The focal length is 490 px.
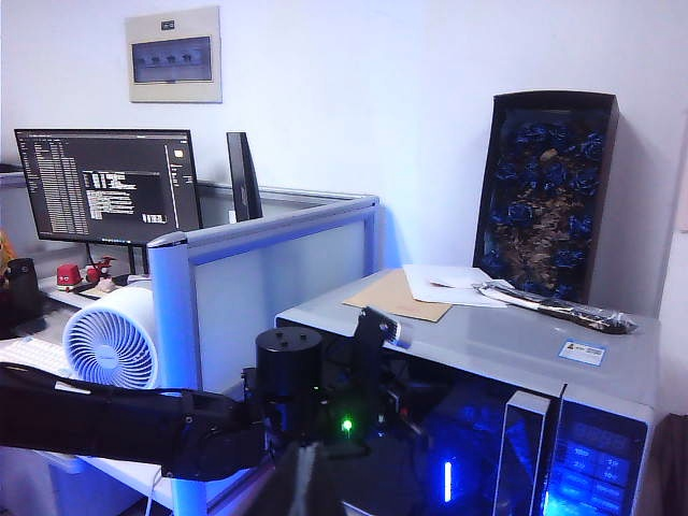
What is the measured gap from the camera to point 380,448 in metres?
0.638

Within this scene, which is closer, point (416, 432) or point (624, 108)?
point (416, 432)

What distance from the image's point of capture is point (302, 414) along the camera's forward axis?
1.469ft

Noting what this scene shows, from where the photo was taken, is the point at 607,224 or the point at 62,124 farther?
the point at 62,124

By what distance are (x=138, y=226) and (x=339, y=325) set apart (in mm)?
1065

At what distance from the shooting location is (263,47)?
1330 mm

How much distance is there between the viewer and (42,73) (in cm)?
187.8

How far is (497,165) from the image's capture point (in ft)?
3.206

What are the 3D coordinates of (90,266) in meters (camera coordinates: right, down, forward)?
(-0.902, 0.034, 1.709)

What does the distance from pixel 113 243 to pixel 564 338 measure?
1.367 meters

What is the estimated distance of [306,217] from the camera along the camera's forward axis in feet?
3.095

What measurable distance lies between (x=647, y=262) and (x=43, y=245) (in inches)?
69.79

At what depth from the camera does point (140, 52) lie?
1.576 meters

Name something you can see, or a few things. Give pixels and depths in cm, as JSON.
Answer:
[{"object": "squat black cylindrical joint housing", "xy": [288, 364], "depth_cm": 43.4}, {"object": "matte black tubular link", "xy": [119, 413], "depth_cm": 40.2}]

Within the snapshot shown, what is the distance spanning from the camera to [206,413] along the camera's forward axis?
1.423ft

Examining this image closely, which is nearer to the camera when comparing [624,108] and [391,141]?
[624,108]

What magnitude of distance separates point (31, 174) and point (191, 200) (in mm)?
584

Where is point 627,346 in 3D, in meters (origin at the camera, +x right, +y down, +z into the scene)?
(0.337, 0.110, 0.598)
